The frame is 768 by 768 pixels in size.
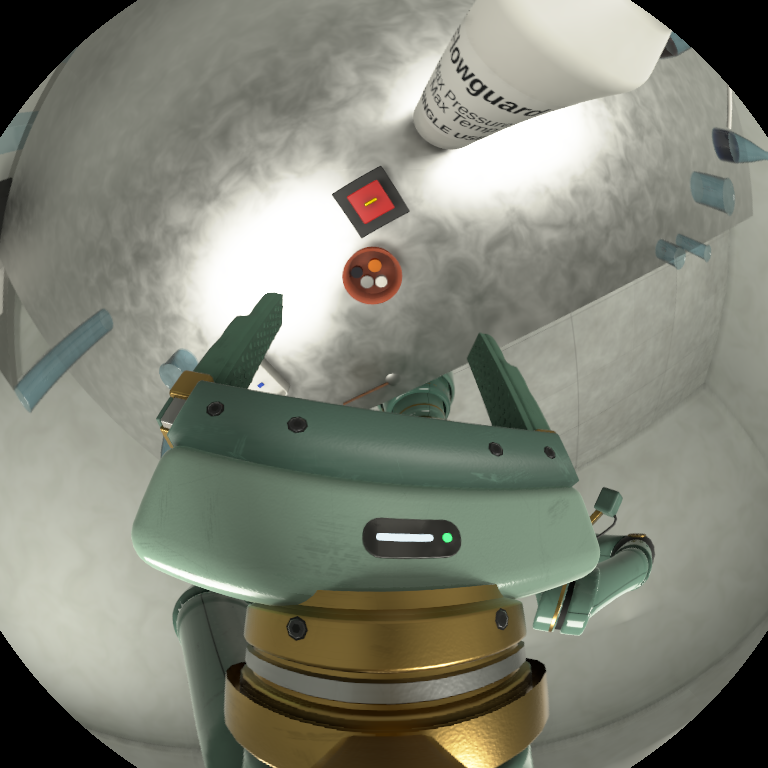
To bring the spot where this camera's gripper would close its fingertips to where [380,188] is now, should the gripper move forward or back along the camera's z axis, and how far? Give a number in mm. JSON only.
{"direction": "forward", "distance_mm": 177}

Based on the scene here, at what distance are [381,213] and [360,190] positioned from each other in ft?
0.156

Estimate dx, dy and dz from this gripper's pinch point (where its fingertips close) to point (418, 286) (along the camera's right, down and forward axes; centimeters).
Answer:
(6.3, -14.3, 32.1)

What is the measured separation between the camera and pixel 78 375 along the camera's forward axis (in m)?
0.535

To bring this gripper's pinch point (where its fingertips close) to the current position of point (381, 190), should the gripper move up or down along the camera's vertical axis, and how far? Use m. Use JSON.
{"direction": "up", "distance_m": 0.247}

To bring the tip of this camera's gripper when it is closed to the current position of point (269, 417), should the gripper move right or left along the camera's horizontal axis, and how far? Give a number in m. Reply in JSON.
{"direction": "left", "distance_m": 0.025}

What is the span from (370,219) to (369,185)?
2.10 inches

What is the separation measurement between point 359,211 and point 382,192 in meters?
0.045

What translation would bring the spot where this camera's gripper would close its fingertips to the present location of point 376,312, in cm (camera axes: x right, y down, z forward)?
(-1.3, -10.1, 35.1)

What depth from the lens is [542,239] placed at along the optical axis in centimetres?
40.6

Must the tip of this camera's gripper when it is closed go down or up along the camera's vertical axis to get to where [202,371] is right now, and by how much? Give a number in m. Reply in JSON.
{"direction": "down", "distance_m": 0.028}

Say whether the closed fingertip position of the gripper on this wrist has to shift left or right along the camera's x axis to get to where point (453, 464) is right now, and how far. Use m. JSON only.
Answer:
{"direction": "right", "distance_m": 0.017}

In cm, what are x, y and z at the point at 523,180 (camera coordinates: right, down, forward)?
(24.1, -35.2, 34.0)

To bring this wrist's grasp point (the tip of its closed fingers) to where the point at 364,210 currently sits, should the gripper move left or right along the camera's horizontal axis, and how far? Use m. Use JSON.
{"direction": "left", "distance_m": 0.027}

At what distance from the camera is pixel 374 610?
31mm

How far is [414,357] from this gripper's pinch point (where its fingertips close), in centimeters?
42.1

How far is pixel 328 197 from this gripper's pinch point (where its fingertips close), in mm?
356

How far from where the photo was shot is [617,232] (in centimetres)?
37.3

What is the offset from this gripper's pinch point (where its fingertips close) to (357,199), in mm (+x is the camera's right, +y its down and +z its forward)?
(-37, -236, 186)

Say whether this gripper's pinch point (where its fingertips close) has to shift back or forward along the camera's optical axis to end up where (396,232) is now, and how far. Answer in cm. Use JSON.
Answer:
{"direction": "forward", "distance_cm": 26.0}
